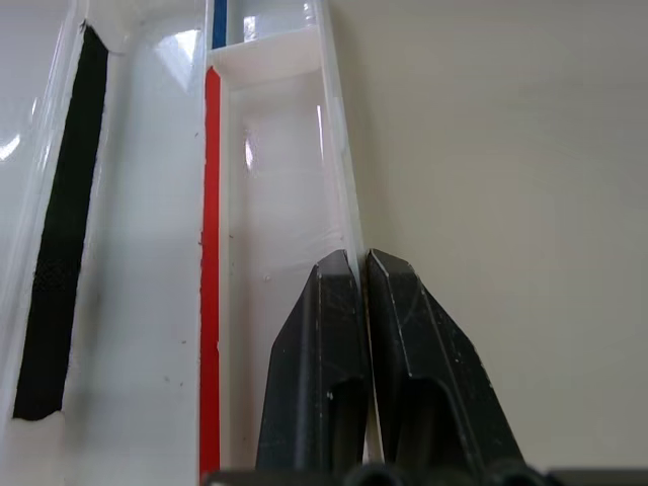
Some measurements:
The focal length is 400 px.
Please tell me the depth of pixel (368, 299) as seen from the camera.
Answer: 8.2 centimetres
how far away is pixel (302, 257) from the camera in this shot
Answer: 10.9 centimetres
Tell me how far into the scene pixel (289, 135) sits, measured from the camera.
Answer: 12.5 centimetres
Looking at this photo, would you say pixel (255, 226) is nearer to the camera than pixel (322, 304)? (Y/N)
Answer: N
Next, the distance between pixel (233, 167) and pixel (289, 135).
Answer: 2.0 centimetres
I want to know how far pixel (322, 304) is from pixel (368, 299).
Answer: 1.6 centimetres
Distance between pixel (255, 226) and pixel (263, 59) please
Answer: 5.6 centimetres
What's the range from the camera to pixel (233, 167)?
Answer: 12.1 centimetres
